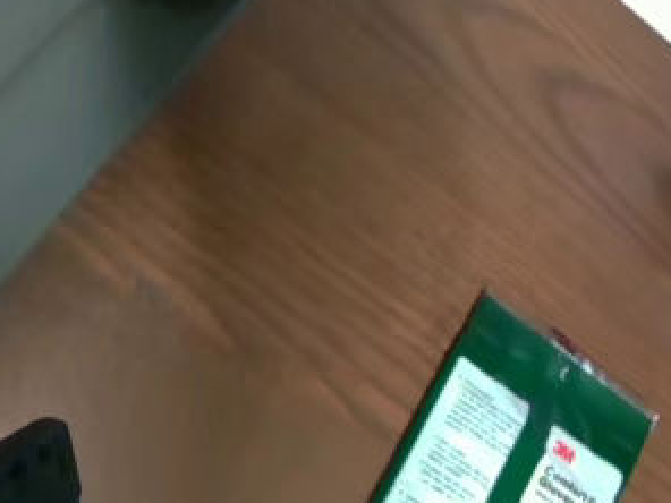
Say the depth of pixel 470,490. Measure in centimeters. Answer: It's 40.1 centimeters away.
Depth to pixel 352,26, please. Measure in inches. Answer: Somewhere near 16.9 inches.
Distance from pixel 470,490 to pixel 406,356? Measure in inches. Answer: It's about 3.1 inches.
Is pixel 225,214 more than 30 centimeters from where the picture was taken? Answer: Yep.
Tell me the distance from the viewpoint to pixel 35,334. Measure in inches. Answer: I'd say 13.8 inches.
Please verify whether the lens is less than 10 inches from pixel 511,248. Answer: Nope.
